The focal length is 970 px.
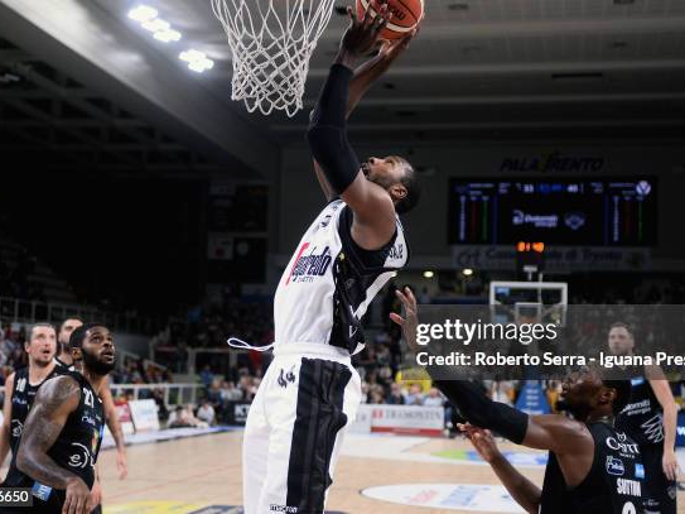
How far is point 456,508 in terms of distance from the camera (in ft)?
32.9

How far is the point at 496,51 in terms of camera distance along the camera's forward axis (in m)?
21.7

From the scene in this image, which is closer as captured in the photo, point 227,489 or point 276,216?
point 227,489

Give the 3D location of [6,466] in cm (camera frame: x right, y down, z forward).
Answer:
(-423, 264, 1213)

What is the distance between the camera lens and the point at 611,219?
2773 cm

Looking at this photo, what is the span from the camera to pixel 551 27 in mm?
19893

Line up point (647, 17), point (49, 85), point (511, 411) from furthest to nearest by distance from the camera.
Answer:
point (49, 85), point (647, 17), point (511, 411)

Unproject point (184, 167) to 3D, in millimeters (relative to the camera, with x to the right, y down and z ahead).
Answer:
(-5094, -2894, 31133)

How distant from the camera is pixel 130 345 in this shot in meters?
29.8

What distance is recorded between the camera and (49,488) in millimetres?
4555

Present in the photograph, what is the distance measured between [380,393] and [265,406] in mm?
20103

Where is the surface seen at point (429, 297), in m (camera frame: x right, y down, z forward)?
(2.87, 1.33, 31.86)

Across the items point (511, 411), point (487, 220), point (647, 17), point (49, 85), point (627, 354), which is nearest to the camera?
point (511, 411)

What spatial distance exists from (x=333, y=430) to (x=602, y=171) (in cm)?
2796

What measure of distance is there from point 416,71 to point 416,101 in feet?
10.4

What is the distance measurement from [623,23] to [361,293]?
57.4 ft

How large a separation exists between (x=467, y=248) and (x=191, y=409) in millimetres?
11703

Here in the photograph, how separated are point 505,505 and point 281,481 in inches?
285

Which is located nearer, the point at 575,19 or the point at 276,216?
the point at 575,19

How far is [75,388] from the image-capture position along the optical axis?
4740 millimetres

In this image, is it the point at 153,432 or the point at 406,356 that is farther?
the point at 406,356

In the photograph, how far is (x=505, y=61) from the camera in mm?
22622

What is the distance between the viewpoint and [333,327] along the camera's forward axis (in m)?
3.72
